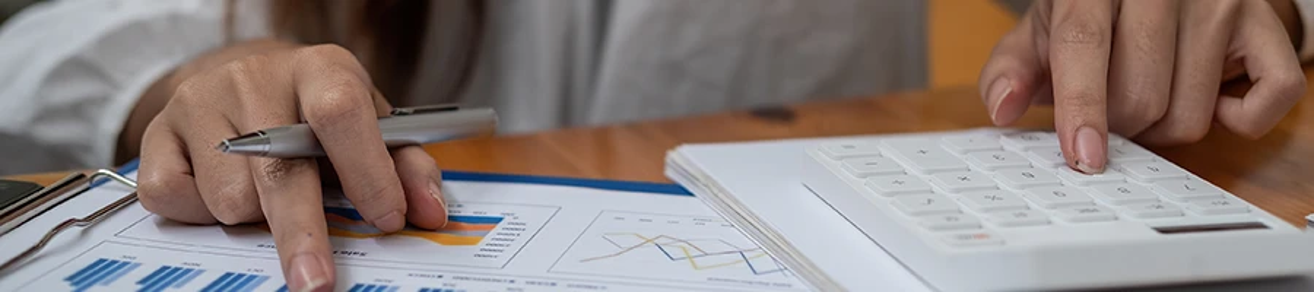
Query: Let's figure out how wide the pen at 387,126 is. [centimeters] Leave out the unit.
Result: 1.1
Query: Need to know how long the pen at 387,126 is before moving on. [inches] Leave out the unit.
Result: 5.1
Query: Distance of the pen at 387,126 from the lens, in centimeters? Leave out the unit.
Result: 61.9
